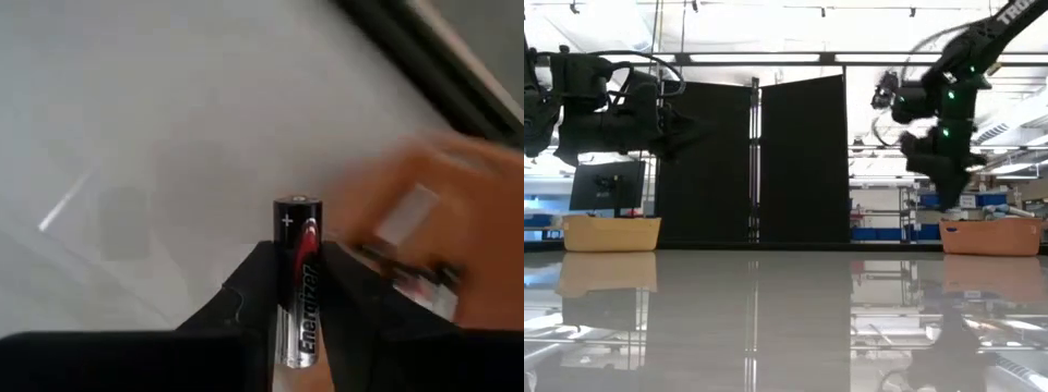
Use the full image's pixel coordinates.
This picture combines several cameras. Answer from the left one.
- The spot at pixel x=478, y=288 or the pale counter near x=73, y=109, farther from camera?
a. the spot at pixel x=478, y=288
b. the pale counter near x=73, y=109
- a
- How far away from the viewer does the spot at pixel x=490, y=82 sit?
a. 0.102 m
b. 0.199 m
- b
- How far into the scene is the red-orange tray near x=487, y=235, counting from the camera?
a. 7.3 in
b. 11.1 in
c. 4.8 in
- a
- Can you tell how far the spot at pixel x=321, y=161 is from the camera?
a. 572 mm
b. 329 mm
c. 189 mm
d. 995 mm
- c
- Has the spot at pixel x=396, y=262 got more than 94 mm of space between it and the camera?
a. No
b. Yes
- b
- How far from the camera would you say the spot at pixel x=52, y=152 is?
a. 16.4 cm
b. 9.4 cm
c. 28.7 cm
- a
